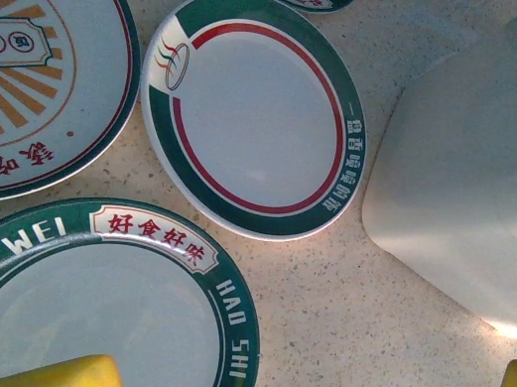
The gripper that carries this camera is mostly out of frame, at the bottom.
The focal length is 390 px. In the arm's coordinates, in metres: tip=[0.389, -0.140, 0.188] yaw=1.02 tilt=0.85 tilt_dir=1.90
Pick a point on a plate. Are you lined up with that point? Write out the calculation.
Plate: pixel (254, 114)
Spot straight below the gripper: (145, 327)
Gap right in the picture ≈ 0.068 m
Gap up in the picture ≈ 0.153 m
Picture right, in the arm's axes = (cos(yaw), sin(yaw)) = (cos(1.02), sin(1.02)) = (0.523, 0.852)
Picture up, in the arm's axes = (-sin(yaw), cos(yaw)) = (-0.852, 0.523)
Move = gap right · picture right + gap up · picture up = 0.068 · (0.523, 0.852) + 0.153 · (-0.852, 0.523) = (-0.095, 0.138) m
Target = tip + move = (0.389, -0.140) + (-0.095, 0.138) = (0.294, -0.002) m
Length of the move = √((-0.095)² + 0.138²) = 0.168 m
Lined up (within 0.02 m)? 0.168 ≥ 0.02, so no
